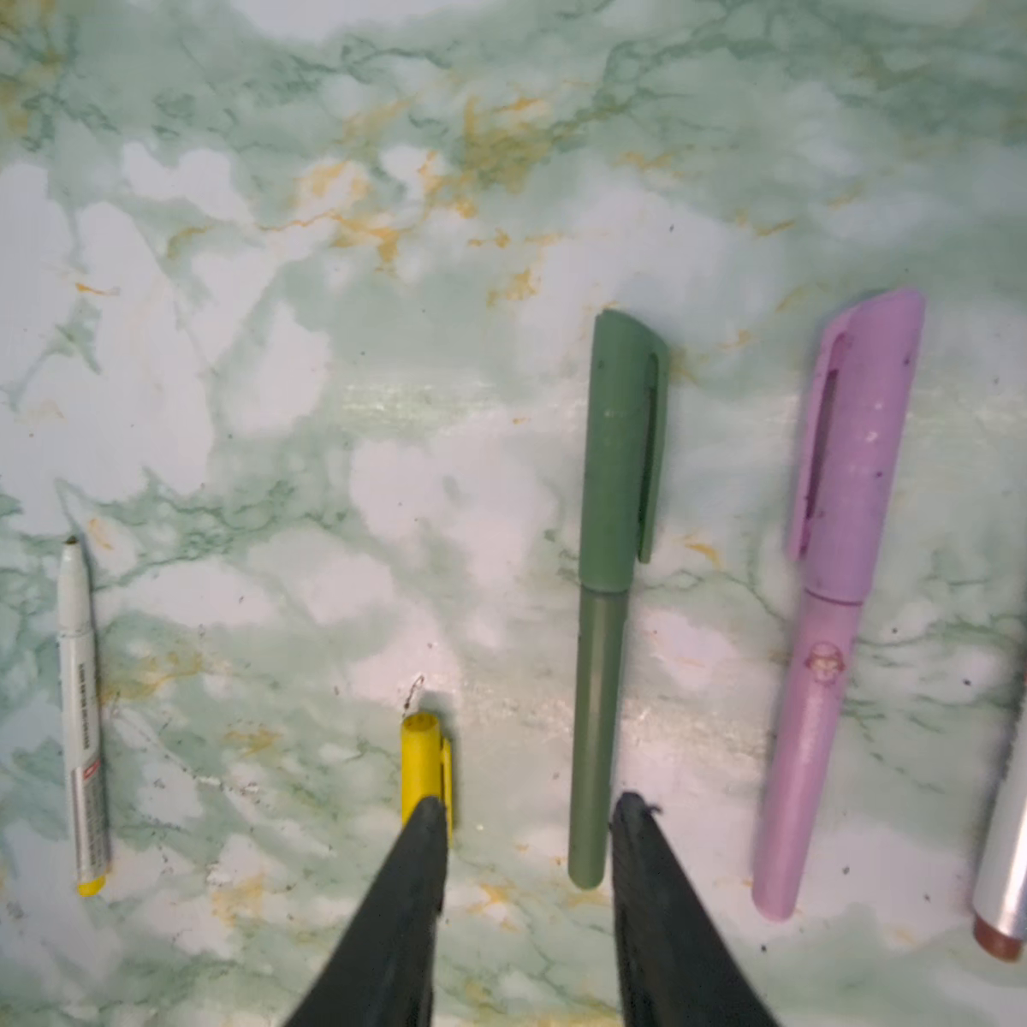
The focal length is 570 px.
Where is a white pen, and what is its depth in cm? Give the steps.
Position in the image: (76, 644)
Opposite edges: (68, 539), (93, 894)
Size in pixels = sqrt((93 - 68)**2 + (894 - 539)**2) = 356 px
Actual size ~ 12.9 cm
Distance from the camera = focal length * actual size / size in pixels = 570 * 12.9 / 356 = 20.7 cm
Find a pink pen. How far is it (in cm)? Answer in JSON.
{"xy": [869, 340], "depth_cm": 10.9}
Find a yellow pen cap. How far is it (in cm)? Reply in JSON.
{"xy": [424, 746], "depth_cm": 15.7}
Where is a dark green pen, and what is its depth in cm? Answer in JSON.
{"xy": [630, 354], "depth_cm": 12.0}
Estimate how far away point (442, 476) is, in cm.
15.0
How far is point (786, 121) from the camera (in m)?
0.115
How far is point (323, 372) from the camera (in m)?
0.154
